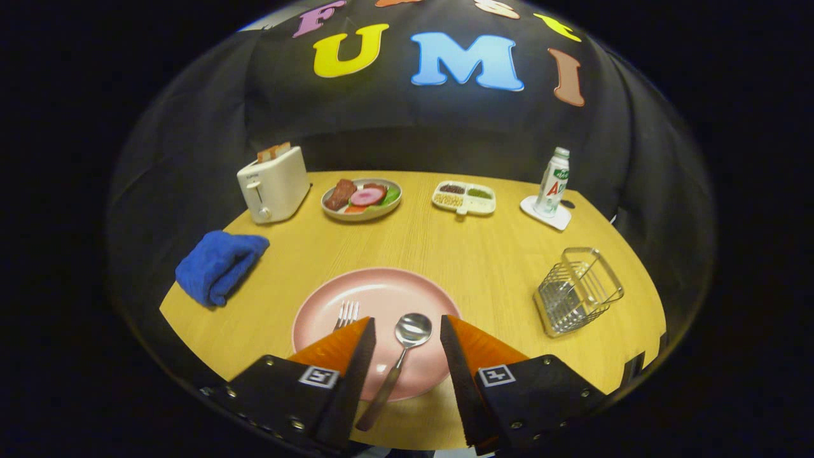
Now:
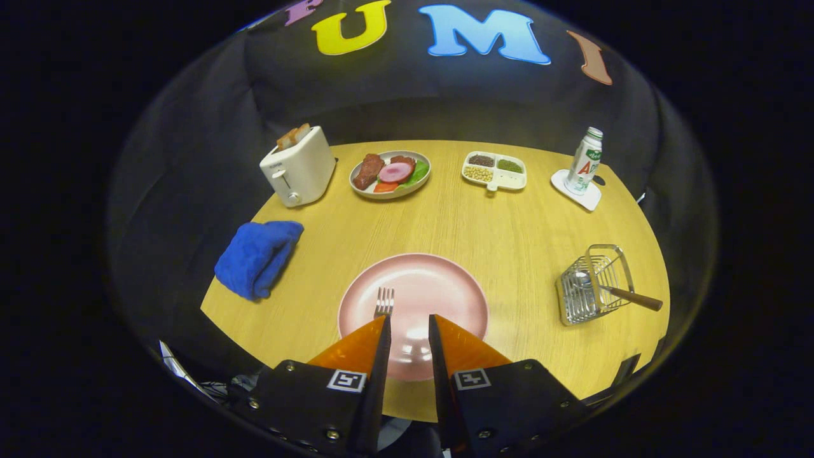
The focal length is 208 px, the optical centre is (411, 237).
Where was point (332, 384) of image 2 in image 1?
on the gripper
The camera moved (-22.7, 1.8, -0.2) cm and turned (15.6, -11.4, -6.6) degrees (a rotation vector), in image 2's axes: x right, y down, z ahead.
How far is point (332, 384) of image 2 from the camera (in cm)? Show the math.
In image 1: it moves with the camera, so can't triangulate
Estimated depth ~ 5.6 cm
